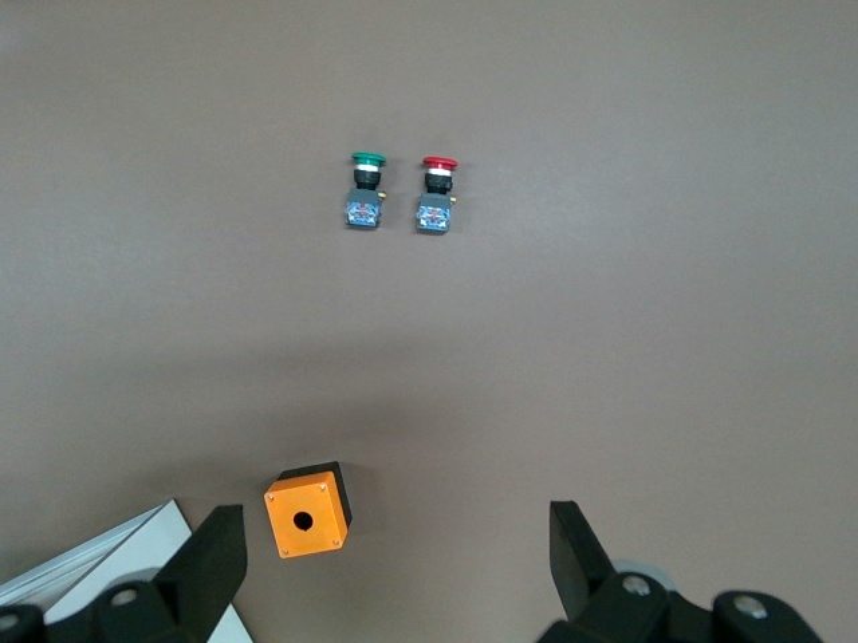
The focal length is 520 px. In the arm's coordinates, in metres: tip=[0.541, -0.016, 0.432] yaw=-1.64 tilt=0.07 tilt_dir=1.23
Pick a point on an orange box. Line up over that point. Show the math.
Orange box: pixel (309, 501)
Spot straight below the gripper: (443, 337)
Error right in the image ≈ -0.148 m
Error up in the image ≈ -0.174 m
Image right, in the arm's axes = (cos(yaw), sin(yaw)) = (cos(-1.64), sin(-1.64)) = (-0.069, -0.998)
Image up, in the arm's axes = (-sin(yaw), cos(yaw)) = (0.998, -0.069)
Move = error right * image right + error up * image up = -0.148 * (-0.069, -0.998) + (-0.174) * (0.998, -0.069) = (-0.163, 0.160) m
Goal = tip + move = (0.541, -0.016) + (-0.163, 0.160) = (0.378, 0.144) m
Distance to move = sqrt((-0.163)^2 + 0.160^2) = 0.228 m
Lined up before moving (within 0.02 m)? 0.228 >= 0.02, so no
